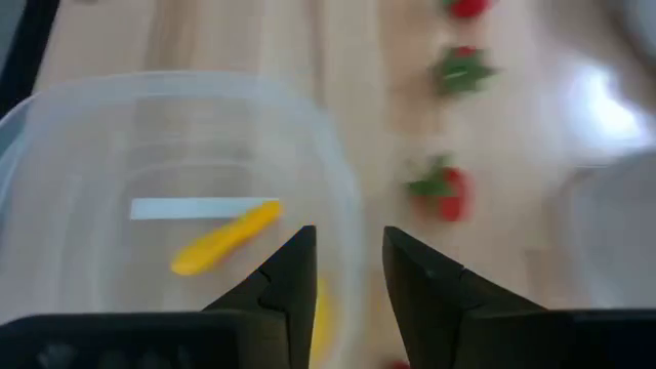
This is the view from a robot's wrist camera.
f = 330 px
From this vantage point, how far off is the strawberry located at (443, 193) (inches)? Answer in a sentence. The distance between the lens and the strawberry located at (443, 193) is 7.6 inches.
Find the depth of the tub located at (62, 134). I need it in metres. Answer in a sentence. The camera sees the tub located at (62, 134) at a depth of 0.198 metres.
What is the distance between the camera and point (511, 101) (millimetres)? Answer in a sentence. The estimated depth of point (511, 101) from the camera is 251 millimetres.
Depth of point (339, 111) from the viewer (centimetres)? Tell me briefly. Along the camera's viewing axis, point (339, 111) is 23.2 centimetres out.
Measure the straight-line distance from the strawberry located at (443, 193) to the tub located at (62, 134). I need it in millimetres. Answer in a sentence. The real-world distance between the strawberry located at (443, 193) and the tub located at (62, 134) is approximately 227 millimetres.
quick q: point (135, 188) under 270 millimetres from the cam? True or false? true
